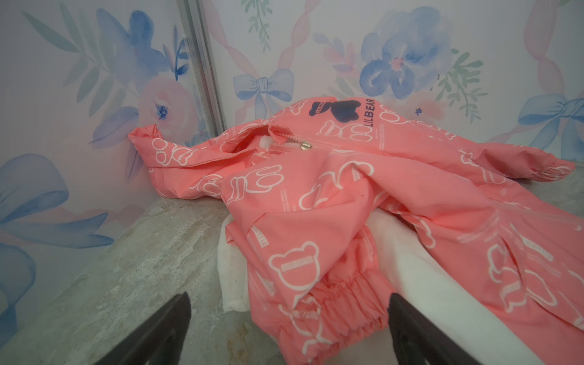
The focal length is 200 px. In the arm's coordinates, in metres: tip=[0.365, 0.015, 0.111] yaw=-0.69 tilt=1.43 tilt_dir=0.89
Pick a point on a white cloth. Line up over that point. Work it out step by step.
White cloth: at (418, 278)
Going straight down, the gripper lands at: (288, 344)
Error right in the picture ~ 0.085 m
Error up in the picture ~ 0.027 m
Picture right, in the arm's axes = (cos(yaw), sin(yaw)) = (cos(-0.69), sin(-0.69)) = (0.771, -0.637)
Picture up, in the arm's axes = (-sin(yaw), cos(yaw)) = (0.637, 0.771)
Move = error right * picture right + error up * picture up = 0.085 * (0.771, -0.637) + 0.027 * (0.637, 0.771) = (0.083, -0.033) m
Target = tip + move = (0.365, 0.015) + (0.083, -0.033) = (0.448, -0.018) m
Distance to move = sqrt(0.083**2 + (-0.033)**2) = 0.089 m
Lined up to begin with (within 0.02 m)? 0.089 >= 0.02, so no
